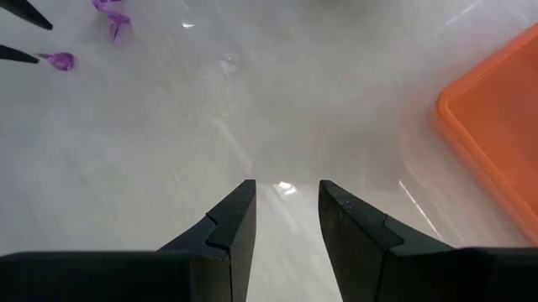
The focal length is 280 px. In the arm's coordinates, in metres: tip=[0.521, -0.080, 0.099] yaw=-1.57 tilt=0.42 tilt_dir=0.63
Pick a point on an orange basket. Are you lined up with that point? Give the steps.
Orange basket: at (496, 143)
Going straight down, the gripper lands at: (315, 172)
Error right in the picture: about 0.113 m
Error up in the picture: about 0.023 m
Picture right, in the arm's axes = (cos(yaw), sin(yaw)) = (cos(-1.57), sin(-1.57)) = (0.001, -1.000)
Picture up, in the arm's axes = (-sin(yaw), cos(yaw)) = (1.000, 0.001)
Move = error right * picture right + error up * picture up = 0.113 * (0.001, -1.000) + 0.023 * (1.000, 0.001) = (0.023, -0.113) m
Target = tip + move = (0.521, -0.080) + (0.023, -0.113) = (0.544, -0.193) m
Distance to move = sqrt(0.023^2 + (-0.113)^2) = 0.115 m
Lined up (within 0.02 m)? 0.115 >= 0.02, so no
